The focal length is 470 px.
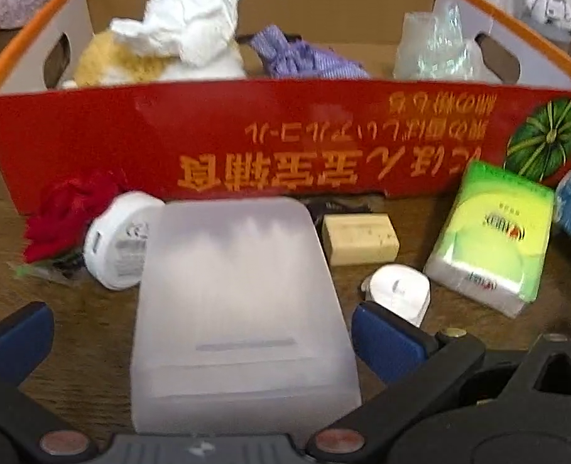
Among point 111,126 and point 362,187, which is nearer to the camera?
point 111,126

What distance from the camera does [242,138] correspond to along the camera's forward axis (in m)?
0.199

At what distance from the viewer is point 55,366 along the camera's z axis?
0.517ft

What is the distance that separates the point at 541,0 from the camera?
516mm

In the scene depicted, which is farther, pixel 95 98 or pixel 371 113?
pixel 371 113

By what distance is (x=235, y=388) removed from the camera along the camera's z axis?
116mm

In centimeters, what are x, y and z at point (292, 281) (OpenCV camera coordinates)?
(0.2, 1.6, 14.8)

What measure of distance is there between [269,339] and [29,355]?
0.215ft

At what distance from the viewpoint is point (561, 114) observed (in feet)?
0.721

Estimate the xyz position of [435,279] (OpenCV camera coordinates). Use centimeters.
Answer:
(6.7, 2.1, 20.0)

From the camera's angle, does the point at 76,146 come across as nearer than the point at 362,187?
Yes

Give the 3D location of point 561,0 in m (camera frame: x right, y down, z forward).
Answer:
(0.392, -0.294, 0.502)

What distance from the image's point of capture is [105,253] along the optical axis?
16.2 centimetres

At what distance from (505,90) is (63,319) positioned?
0.224 meters

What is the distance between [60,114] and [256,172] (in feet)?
0.301

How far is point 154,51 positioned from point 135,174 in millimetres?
74

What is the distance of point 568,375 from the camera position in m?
0.082

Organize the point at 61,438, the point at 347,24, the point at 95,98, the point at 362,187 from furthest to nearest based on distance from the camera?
the point at 347,24 > the point at 362,187 > the point at 95,98 > the point at 61,438

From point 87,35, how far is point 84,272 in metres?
0.245

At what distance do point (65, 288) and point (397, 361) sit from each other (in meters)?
0.141

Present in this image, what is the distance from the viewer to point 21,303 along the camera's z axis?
176mm

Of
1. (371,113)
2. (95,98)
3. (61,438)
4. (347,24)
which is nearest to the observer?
(61,438)

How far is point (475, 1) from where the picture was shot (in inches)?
13.22
